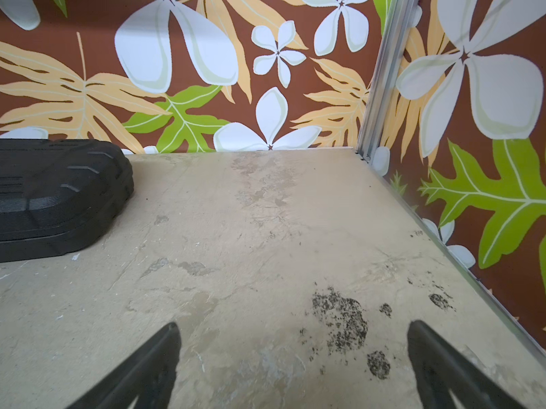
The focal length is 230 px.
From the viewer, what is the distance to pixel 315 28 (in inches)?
15.09

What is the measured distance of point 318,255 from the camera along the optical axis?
269 millimetres

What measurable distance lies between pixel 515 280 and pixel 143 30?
1.937 feet

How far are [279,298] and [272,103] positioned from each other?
0.348 m

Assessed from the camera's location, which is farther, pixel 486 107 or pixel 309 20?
pixel 309 20

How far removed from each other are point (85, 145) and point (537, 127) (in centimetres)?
50.6

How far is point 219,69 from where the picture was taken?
408mm

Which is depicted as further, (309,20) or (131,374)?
(309,20)

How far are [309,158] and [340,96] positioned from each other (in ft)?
0.448

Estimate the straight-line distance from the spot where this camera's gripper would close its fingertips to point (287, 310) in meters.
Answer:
0.128

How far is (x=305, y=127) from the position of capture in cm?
47.8

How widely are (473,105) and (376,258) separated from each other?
0.222m

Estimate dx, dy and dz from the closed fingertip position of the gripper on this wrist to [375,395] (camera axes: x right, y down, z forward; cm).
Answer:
(6.6, 8.0, 6.7)

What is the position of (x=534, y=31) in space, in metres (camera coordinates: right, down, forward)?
(0.262, -0.162, 0.205)

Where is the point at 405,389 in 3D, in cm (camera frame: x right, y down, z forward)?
(10.0, 13.0, 16.4)

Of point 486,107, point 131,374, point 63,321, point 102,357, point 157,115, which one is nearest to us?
point 131,374

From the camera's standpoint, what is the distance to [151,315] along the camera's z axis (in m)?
0.214

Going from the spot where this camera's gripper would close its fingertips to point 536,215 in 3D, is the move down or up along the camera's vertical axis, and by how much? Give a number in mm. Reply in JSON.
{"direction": "up", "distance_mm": 39}

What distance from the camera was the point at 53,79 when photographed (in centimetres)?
39.3

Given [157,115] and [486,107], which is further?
[157,115]

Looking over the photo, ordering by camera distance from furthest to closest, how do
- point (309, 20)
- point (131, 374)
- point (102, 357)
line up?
point (309, 20) > point (102, 357) > point (131, 374)

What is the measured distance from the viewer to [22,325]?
20.9 cm

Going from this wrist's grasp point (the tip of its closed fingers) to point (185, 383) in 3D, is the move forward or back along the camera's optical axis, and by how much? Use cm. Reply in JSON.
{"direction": "forward", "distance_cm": 7.8}

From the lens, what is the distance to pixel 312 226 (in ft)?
1.015

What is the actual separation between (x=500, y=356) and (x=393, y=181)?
31.0 cm

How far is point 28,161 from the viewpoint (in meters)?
0.273

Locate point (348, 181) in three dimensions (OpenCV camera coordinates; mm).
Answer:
(131, -37, 382)
